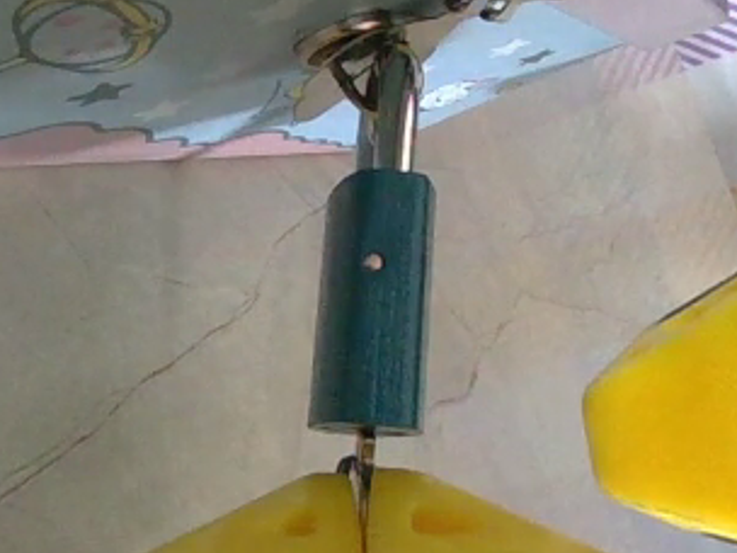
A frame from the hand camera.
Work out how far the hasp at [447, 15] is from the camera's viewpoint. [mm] The camera is 97 mm from the hasp at [447, 15].
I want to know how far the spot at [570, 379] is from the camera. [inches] It's 10.2 in away.
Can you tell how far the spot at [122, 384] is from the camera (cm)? The depth is 12.2 cm.
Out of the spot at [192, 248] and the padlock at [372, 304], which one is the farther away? The spot at [192, 248] is the farther one.
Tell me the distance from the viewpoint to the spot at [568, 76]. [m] 0.350 m, roughly.
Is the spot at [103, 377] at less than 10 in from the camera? Yes
